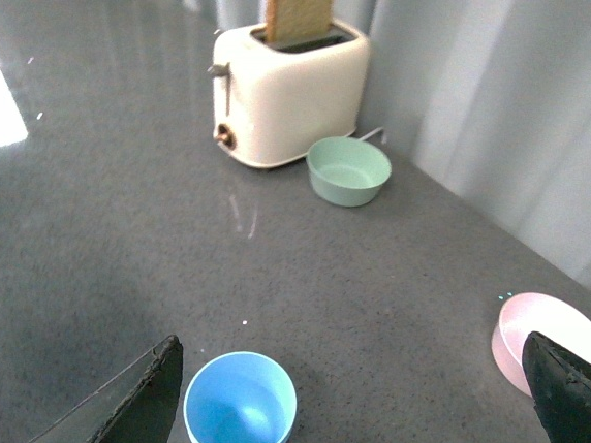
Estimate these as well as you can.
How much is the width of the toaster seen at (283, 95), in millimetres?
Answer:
228mm
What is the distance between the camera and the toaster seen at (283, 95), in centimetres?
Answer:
54.7cm
